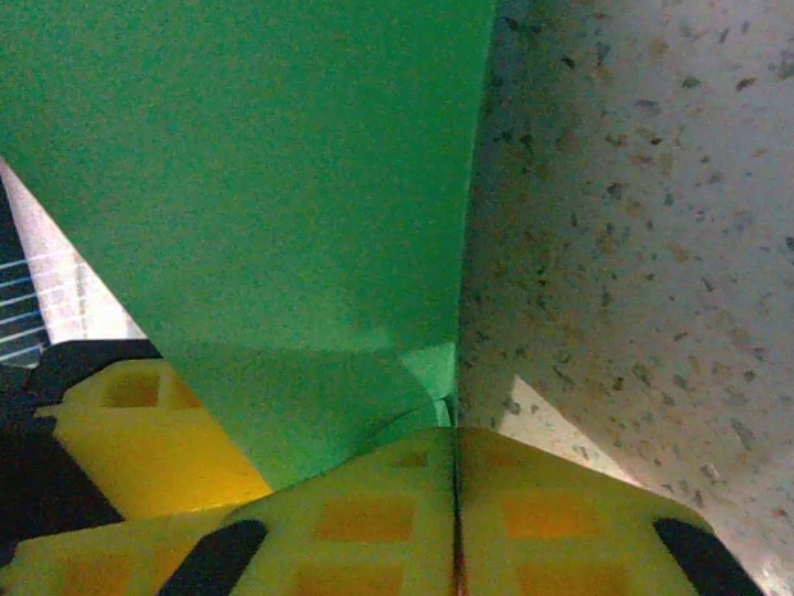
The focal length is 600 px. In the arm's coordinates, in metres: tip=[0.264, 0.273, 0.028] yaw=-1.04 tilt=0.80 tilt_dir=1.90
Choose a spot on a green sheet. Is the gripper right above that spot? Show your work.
Green sheet: at (223, 63)
Where the gripper would land: (536, 404)
Offset right in the picture ≈ -0.022 m
Offset up in the picture ≈ 0.060 m
Picture right, in the arm's axes = (cos(yaw), sin(yaw)) = (cos(-1.04), sin(-1.04)) = (0.506, -0.862)
Picture up, in the arm's axes = (-sin(yaw), cos(yaw)) = (0.862, 0.506)
Move = offset right × picture right + offset up × picture up = -0.022 × (0.506, -0.862) + 0.060 × (0.862, 0.506) = (0.041, 0.049) m
Target = tip + move = (0.264, 0.273) + (0.041, 0.049) = (0.305, 0.322) m
Length of the move = √(0.041² + 0.049²) = 0.064 m
Lined up (within 0.02 m)? 0.064 ≥ 0.02, so no
